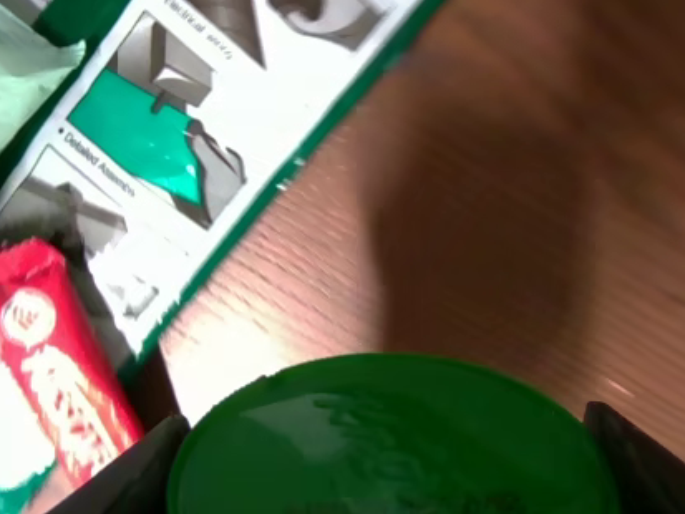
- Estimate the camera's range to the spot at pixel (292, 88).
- 157 millimetres
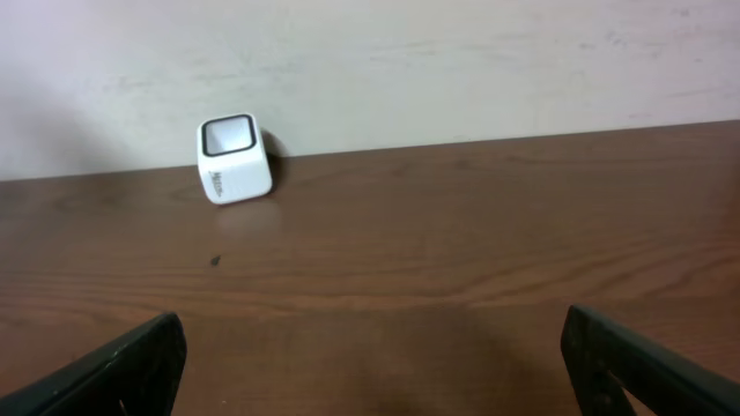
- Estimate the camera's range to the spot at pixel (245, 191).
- 496 millimetres
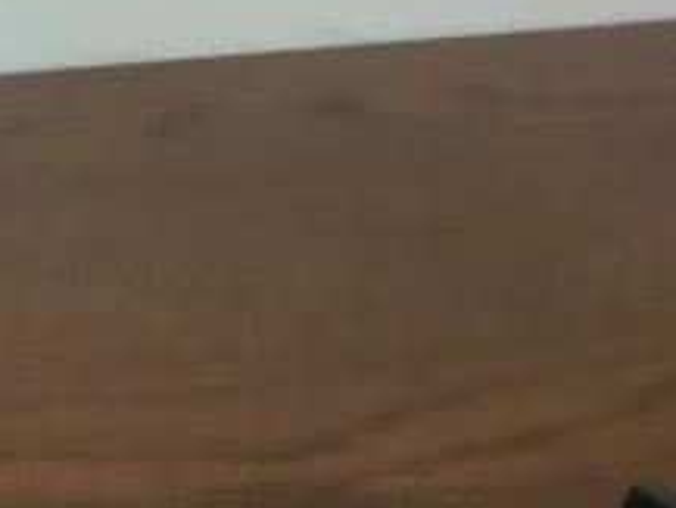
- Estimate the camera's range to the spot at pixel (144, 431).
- 336 millimetres
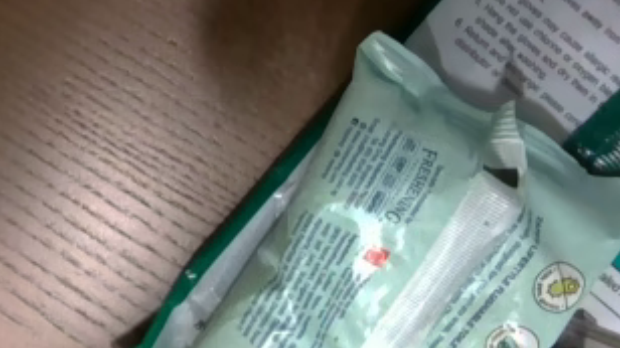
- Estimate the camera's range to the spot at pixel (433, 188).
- 165 millimetres
